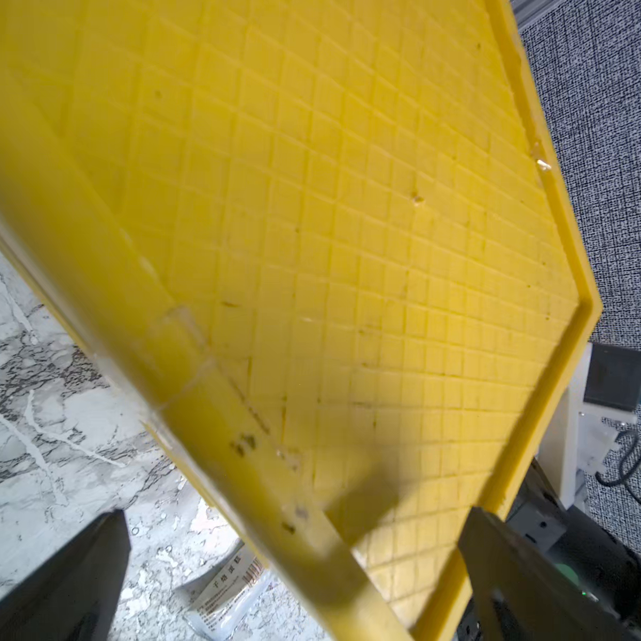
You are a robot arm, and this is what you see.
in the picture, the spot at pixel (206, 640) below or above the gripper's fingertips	below
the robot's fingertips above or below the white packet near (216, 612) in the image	above
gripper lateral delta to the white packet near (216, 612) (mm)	left by 56
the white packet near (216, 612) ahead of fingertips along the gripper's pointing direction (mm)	88
